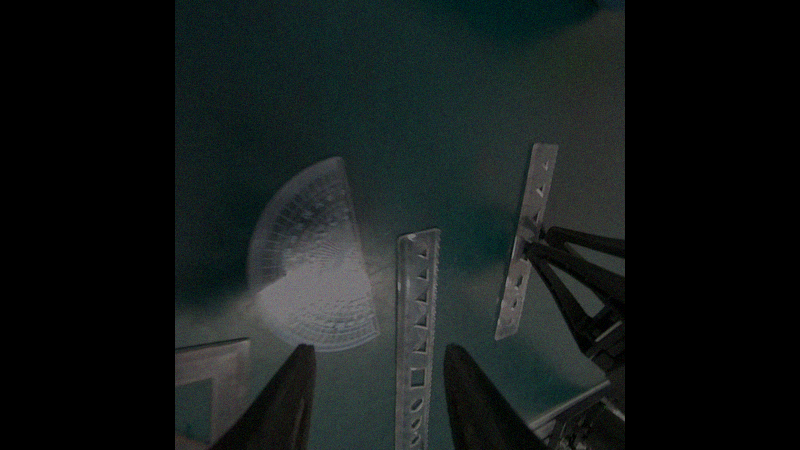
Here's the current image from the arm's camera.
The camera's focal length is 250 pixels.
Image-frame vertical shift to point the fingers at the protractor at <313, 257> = Up.
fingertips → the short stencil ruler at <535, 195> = 17.5 cm.
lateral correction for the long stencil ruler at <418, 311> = Right.
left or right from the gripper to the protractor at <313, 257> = Left.
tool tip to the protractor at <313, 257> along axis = 4.2 cm.
